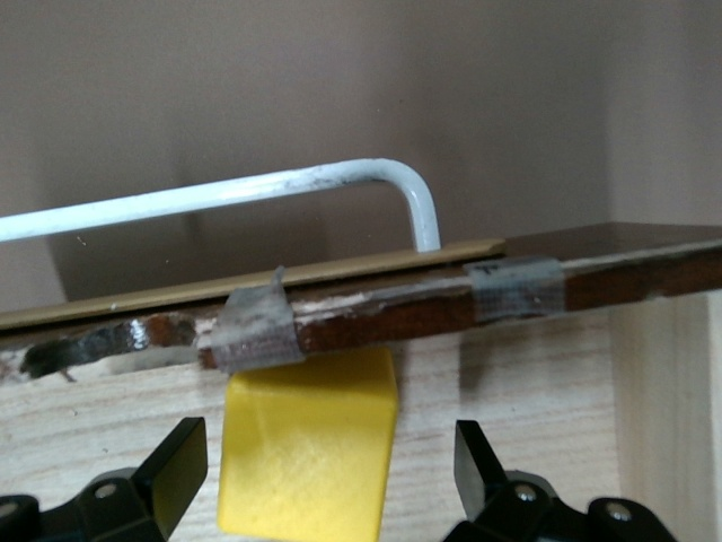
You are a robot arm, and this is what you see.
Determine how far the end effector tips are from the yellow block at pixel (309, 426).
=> Approximately 0.036 metres.
